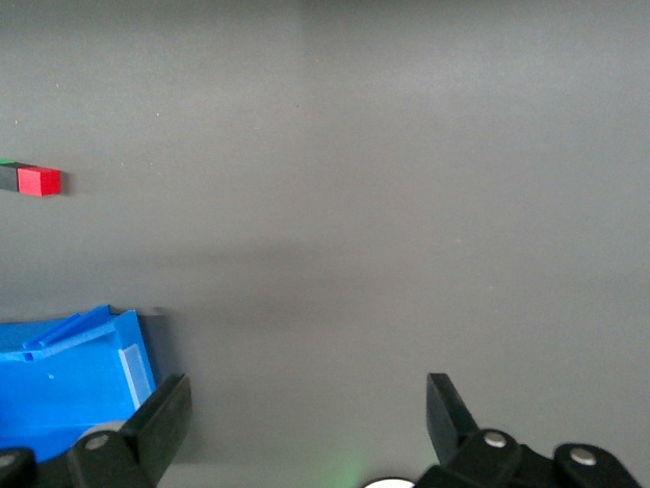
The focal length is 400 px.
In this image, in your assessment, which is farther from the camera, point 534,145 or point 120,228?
point 120,228

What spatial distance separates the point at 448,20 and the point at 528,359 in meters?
0.493

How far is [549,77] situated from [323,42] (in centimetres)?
28.8

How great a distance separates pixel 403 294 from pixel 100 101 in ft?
1.688

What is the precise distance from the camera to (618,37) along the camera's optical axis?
1.576 ft

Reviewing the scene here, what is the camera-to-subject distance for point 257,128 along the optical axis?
553 mm

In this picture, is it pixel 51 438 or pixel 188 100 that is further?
pixel 51 438

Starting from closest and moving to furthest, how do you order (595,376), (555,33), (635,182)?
(555,33)
(635,182)
(595,376)

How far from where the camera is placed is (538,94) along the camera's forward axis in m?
0.506

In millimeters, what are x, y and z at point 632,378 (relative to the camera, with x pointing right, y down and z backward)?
(466, 203, -599)

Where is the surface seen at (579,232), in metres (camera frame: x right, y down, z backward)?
(0.351, -0.016, -0.548)

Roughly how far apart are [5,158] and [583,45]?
81.2 centimetres

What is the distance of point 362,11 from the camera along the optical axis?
1.640 ft

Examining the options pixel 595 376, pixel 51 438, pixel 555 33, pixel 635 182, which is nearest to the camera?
pixel 555 33

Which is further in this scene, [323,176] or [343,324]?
[343,324]

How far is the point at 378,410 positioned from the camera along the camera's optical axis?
26.03 inches

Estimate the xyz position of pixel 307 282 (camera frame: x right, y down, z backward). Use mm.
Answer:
(-27, 58, -610)

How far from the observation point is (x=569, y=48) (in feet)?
1.601

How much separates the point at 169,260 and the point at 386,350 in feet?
1.200

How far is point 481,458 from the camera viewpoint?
96 millimetres

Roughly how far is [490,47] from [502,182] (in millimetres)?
171

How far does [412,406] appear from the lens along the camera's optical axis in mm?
653

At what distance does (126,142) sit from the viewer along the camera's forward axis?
57.7cm
